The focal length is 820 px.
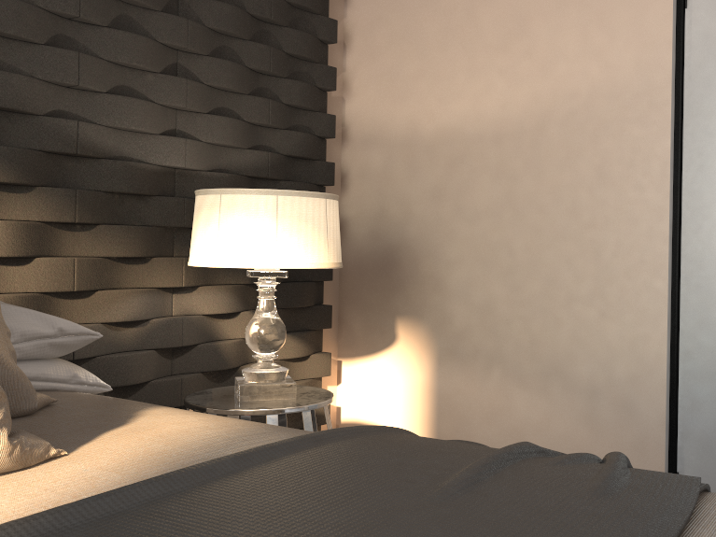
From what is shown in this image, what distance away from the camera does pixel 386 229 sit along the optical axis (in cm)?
353

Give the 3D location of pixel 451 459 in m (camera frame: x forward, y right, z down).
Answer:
(1.23, 0.14, 0.29)

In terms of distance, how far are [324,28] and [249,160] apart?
718 mm

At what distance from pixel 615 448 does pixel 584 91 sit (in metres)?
1.33

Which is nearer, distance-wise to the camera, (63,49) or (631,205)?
(63,49)

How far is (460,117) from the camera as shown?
10.8 ft

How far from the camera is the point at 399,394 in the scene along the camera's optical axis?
3504mm

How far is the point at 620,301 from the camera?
2906mm

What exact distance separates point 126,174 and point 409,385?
1.45m

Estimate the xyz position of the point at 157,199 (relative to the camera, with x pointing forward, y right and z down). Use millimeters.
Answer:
(2790, -640, -226)

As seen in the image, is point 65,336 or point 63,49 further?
point 63,49

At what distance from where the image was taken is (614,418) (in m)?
2.93

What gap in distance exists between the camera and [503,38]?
318 cm

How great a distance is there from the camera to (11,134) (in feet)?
7.91

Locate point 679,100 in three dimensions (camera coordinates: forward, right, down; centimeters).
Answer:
(280, 115, -60)

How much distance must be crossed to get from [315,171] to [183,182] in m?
0.68

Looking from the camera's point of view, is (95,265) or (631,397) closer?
(95,265)

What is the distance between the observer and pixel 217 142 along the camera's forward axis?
297 cm

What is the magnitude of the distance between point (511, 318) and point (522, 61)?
101 centimetres

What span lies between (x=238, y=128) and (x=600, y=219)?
1.36 m

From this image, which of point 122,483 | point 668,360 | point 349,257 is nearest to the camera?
point 122,483

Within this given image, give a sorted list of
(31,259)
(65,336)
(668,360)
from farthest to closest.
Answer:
(668,360)
(31,259)
(65,336)

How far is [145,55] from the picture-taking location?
2705 mm
